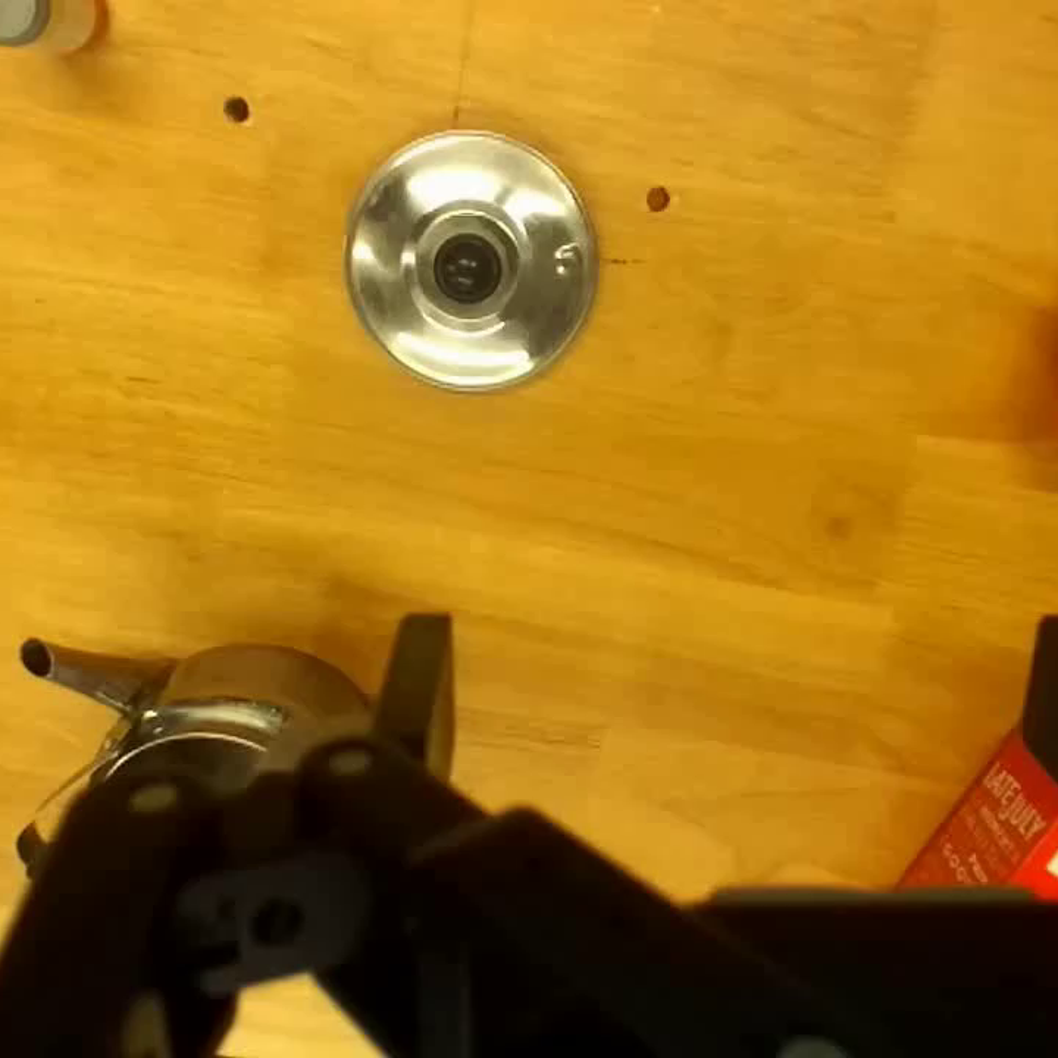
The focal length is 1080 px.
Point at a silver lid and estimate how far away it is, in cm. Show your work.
Pixel: (470, 266)
Edges: (380, 167), (562, 349)
Apparent size = sqrt((562 - 380)^2 + (349 - 167)^2) = 257 px
Actual size: about 9.2 cm
Depth = focal length * actual size / apparent size = 1080 * 9.2 / 257 = 38.7 cm
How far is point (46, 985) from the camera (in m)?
0.082
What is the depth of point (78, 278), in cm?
41.8
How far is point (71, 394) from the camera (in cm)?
43.3
